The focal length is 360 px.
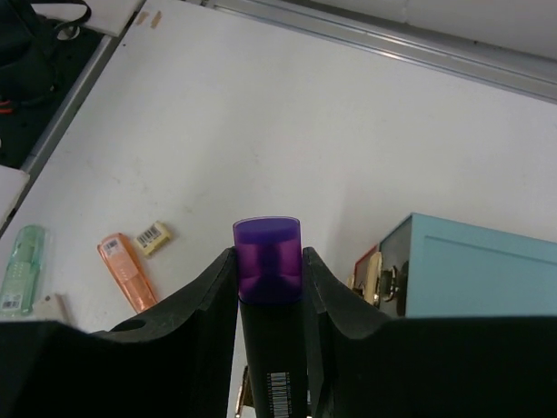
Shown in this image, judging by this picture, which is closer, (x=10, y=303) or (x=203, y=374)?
(x=203, y=374)

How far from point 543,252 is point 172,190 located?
324mm

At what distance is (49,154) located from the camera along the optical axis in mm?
392

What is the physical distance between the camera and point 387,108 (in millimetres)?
439

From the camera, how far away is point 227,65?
44.7cm

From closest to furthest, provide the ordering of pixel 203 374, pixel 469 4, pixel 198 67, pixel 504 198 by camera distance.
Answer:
pixel 203 374, pixel 504 198, pixel 198 67, pixel 469 4

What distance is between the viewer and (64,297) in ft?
1.087

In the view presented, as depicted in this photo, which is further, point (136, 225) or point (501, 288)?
point (136, 225)

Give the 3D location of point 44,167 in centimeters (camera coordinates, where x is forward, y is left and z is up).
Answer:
(38.4, 25.1, 4.4)

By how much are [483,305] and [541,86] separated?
0.423 metres

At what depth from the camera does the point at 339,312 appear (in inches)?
3.22

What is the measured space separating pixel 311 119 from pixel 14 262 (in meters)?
0.336

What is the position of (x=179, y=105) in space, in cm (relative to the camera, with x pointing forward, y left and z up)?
(42.0, 11.5, 12.0)

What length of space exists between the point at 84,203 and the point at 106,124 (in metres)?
0.096

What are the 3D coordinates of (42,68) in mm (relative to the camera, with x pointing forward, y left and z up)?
(371, 244, 145)

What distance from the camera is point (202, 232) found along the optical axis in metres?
0.365

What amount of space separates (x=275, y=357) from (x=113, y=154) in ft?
1.065

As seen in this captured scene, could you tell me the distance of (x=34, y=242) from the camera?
340mm

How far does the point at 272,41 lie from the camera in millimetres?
468

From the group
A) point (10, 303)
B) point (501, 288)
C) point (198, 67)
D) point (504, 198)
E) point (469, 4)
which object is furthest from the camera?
point (469, 4)

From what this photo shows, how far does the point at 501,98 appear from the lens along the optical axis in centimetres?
45.8

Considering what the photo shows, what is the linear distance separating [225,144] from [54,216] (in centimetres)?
18.9

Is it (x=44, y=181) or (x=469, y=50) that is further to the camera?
(x=469, y=50)
